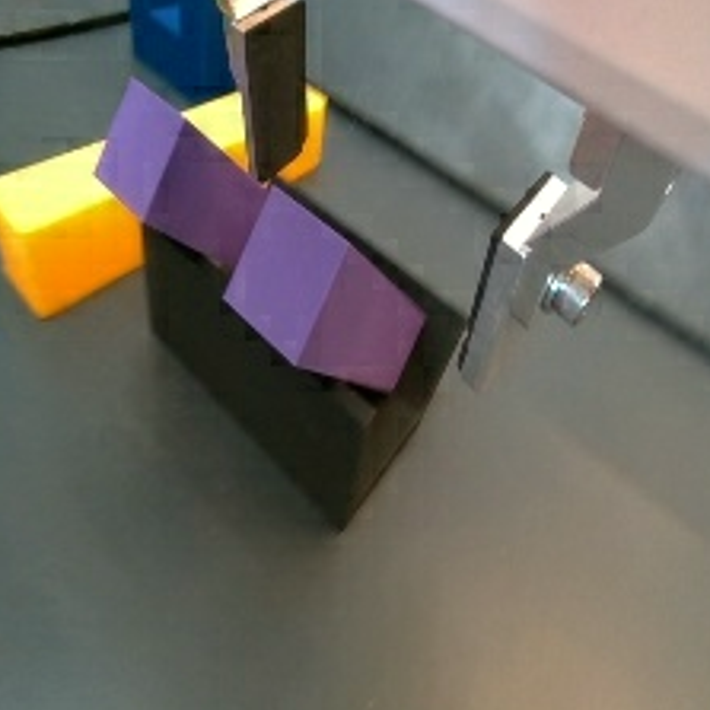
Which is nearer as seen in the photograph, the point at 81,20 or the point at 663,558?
the point at 663,558

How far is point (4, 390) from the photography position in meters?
0.202

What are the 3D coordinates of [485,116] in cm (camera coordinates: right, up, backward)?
(9.7, 13.3, -37.1)

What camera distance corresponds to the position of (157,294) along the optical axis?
220 mm

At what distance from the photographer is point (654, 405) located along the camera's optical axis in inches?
10.83

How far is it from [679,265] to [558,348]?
0.336ft

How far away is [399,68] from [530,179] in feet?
0.418

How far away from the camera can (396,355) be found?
0.211 meters

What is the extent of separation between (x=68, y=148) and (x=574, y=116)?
0.342 m

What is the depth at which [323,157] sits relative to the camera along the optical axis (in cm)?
36.5

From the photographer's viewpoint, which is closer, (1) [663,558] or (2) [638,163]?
(2) [638,163]

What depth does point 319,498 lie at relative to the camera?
196 mm

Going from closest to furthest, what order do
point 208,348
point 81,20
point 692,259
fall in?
point 208,348
point 692,259
point 81,20

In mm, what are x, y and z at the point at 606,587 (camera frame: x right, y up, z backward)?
(102, -71, -205)

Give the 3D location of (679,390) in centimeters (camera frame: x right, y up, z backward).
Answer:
(18.4, -1.5, -28.7)

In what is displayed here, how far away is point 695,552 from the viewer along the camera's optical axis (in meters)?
0.223

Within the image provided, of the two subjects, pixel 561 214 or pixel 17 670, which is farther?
pixel 17 670

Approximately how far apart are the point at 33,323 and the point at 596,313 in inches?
12.40

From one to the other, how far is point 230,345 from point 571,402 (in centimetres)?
17.7

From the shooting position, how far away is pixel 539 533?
0.213 metres

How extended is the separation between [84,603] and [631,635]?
0.200 meters

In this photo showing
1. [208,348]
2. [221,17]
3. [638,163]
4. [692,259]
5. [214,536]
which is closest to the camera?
[638,163]

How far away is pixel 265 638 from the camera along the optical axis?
0.168m
